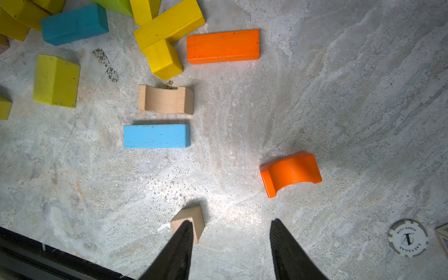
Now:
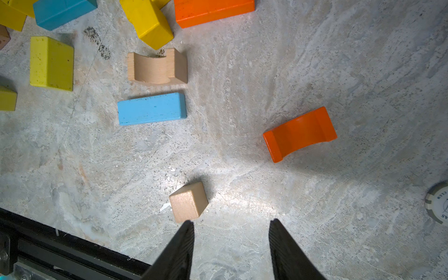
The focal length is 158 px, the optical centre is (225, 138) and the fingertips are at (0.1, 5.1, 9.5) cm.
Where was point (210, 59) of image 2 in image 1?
[215, 95]
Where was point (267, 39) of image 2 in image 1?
[267, 85]
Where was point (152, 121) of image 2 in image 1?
[157, 147]
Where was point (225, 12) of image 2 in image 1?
[233, 58]
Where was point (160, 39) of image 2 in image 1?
[171, 73]
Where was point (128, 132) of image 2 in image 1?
[130, 154]
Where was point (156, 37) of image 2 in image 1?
[168, 72]
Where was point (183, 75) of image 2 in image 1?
[190, 108]
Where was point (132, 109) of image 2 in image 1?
[139, 135]
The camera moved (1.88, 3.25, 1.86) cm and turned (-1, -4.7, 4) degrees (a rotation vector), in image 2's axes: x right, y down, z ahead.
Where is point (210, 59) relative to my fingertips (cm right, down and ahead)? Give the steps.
Match in image 1: (215, 95)
Lens distortion: small
With the camera's turn undone = (215, 95) rotated by (1, 4.7, -4) degrees = (225, 92)
Parallax in y = 92 - 59 = 33 px
Pixels from centre = 92 - 138 = -46 px
Depth = (focal length * move down - pixels from centre * move ahead) / parallax = (158 * 3.25 - (-46) * 1.86) / 33 = (513.5 - (-85.56)) / 33 = 599.06 / 33 = 18.2 cm
Right of the camera ~ -1.8 cm
Down from the camera ~ -8.6 cm
Offset = (right, down, depth) - fingertips = (-1.8, -8.6, 18.2) - (0.1, 5.1, 9.5) = (-1.9, -13.7, 8.7) cm
Would closing now pinch that exact spot? no
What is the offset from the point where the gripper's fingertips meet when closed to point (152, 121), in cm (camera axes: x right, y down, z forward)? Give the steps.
Match in image 1: (157, 147)
Lens distortion: small
With the camera's turn undone = (157, 147) rotated by (1, 4.7, -4) degrees = (173, 148)
Parallax in y = 148 - 121 = 27 px
Pixels from centre = 148 - 138 = 10 px
Depth = (focal length * move down - pixels from centre * move ahead) / parallax = (158 * 3.25 - 10 * 1.86) / 27 = (513.5 - 18.6) / 27 = 494.9 / 27 = 18.3 cm
Right of the camera ~ -8.6 cm
Down from the camera ~ -1.9 cm
Offset = (right, down, depth) - fingertips = (-8.6, -1.9, 18.3) - (0.1, 5.1, 9.5) = (-8.7, -7.0, 8.8) cm
Would closing now pinch that exact spot? no
